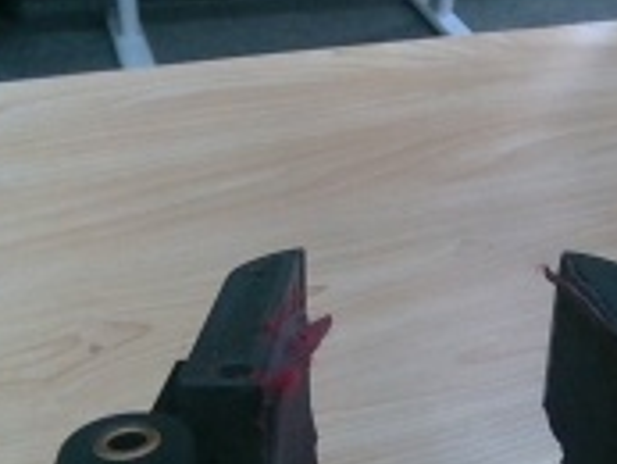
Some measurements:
Question: What's the depth to pixel column 90, row 323? No need to be exact.
Answer: Depth: 30 cm.

Question: Distance of pixel column 504, row 240 from the lens? No need to be exact.
Answer: Its depth is about 35 cm.

Question: For this photo, is pixel column 230, row 1 or pixel column 230, row 101 closer to the camera?
Answer: Pixel column 230, row 101 sits closer.

Question: How far does pixel column 376, row 194 lie from the point of view of this shot? No need to be exact.
Answer: The depth is 37 cm.

Question: What distance separates pixel column 472, row 337 from the camera? No need to be exact.
Answer: Maybe 30 cm.

